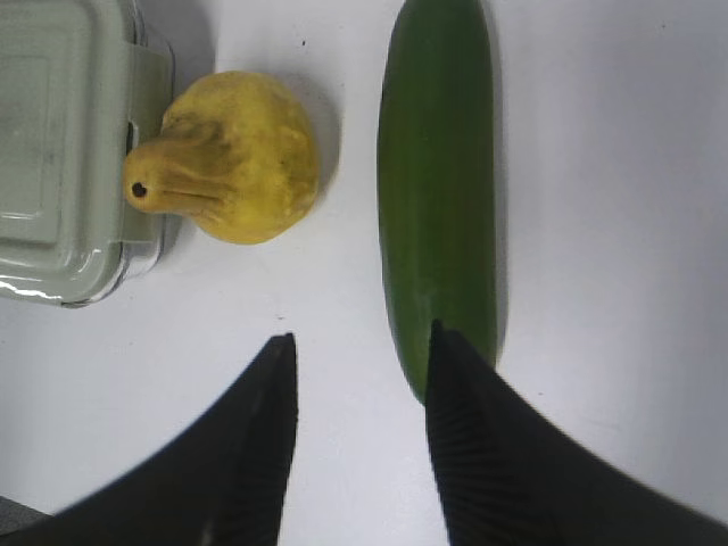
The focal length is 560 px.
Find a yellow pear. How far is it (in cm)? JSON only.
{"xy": [231, 164], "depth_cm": 21.4}
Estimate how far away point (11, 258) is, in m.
0.24
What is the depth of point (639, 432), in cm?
22.8
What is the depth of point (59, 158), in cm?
24.0
